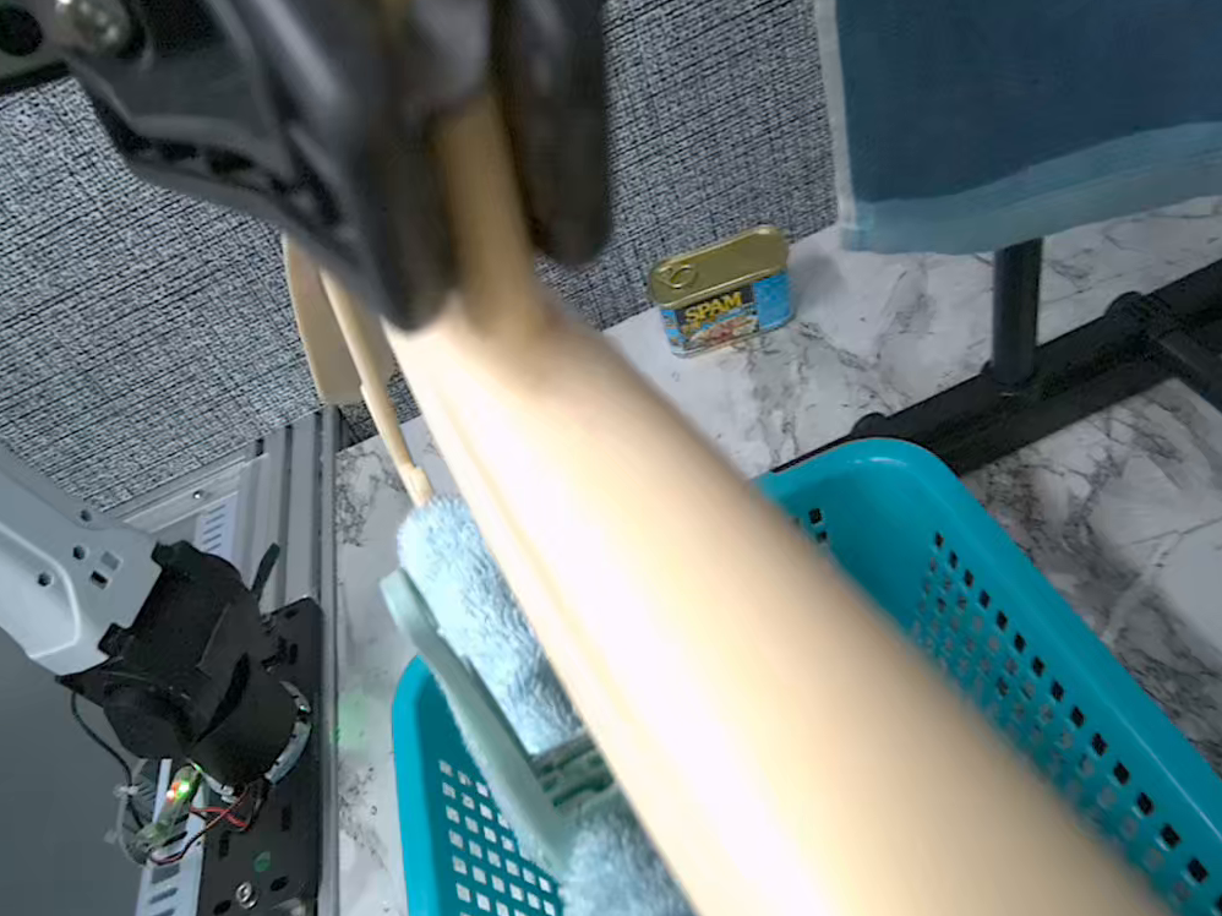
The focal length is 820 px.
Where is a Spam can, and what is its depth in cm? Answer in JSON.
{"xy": [720, 290], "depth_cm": 58.6}
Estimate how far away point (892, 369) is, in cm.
54.9
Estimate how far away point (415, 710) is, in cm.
37.1
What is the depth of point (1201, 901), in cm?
25.3
